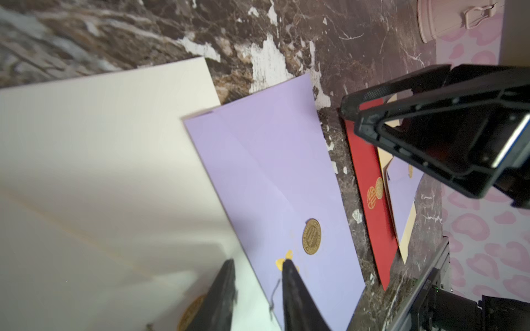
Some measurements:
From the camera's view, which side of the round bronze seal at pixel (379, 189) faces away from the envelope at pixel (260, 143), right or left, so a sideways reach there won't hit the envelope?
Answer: Right.
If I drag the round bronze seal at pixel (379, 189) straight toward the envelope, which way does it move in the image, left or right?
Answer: Left.
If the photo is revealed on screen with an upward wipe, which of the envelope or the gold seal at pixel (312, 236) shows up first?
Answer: The gold seal.
